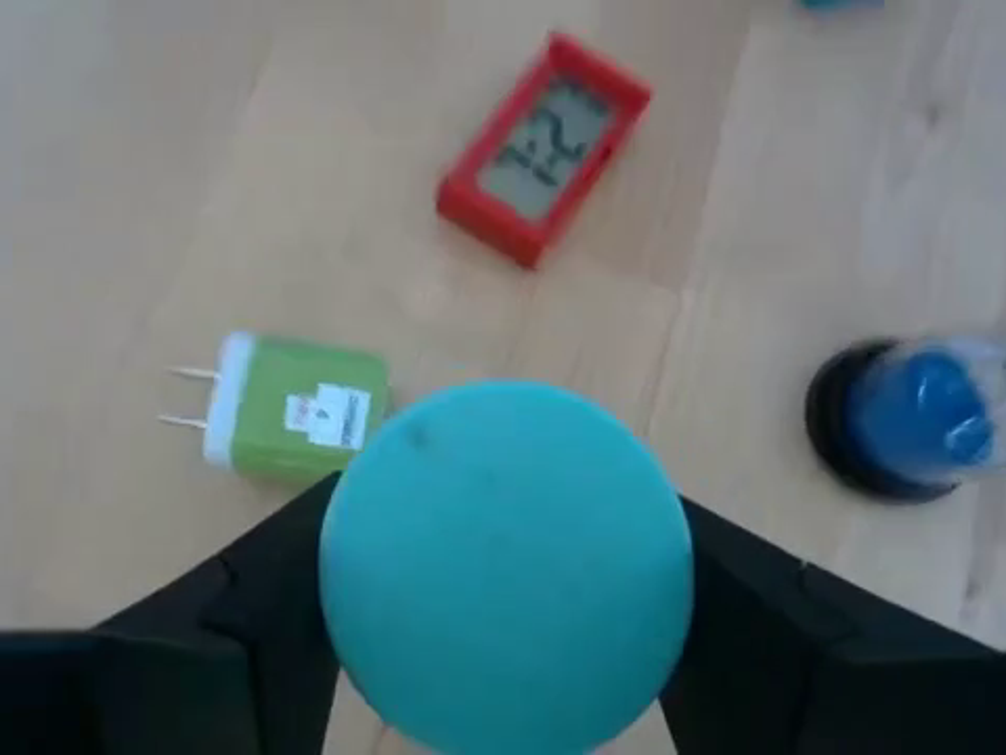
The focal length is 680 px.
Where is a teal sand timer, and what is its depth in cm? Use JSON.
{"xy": [504, 565], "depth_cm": 7.6}
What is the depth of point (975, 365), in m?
0.152
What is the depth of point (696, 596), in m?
0.077
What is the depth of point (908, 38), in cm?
22.3
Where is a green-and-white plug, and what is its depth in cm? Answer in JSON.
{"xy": [294, 405], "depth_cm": 15.1}
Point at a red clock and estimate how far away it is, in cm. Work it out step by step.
Position in the image: (545, 147)
Opposite edges: (479, 239), (603, 59)
Apparent size = √((603 − 479)² + (239 − 59)²) = 219 px
True size ≈ 6.4 cm
Depth = focal length × true size / apparent size = 680 × 6.4 / 219 = 19.9 cm
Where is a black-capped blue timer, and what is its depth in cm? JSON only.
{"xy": [919, 412], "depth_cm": 16.1}
